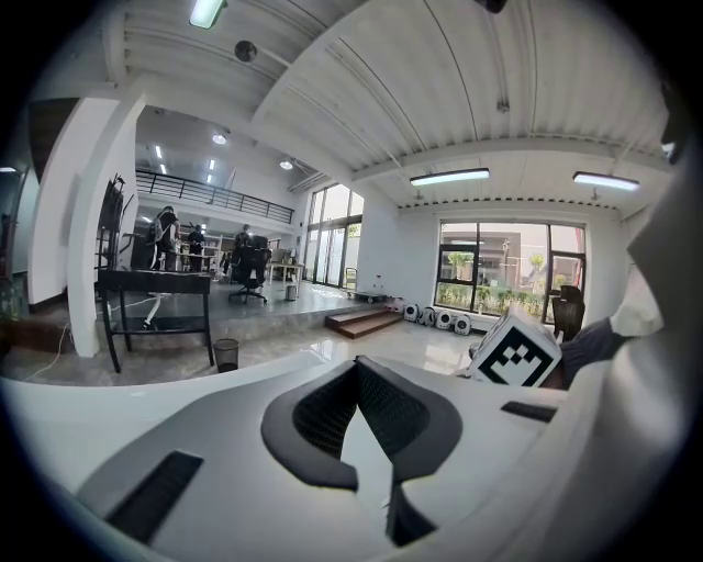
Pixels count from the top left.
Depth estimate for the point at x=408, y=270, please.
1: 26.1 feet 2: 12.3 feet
2
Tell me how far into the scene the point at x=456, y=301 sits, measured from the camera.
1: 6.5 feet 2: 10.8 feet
2
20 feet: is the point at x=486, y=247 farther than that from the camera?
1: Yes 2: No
2
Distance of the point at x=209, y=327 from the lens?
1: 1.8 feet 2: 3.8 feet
2
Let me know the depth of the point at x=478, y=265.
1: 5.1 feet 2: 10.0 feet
2
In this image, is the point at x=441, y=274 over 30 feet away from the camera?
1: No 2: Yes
1
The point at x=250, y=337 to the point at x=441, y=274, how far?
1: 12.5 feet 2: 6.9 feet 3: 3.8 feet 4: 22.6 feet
1
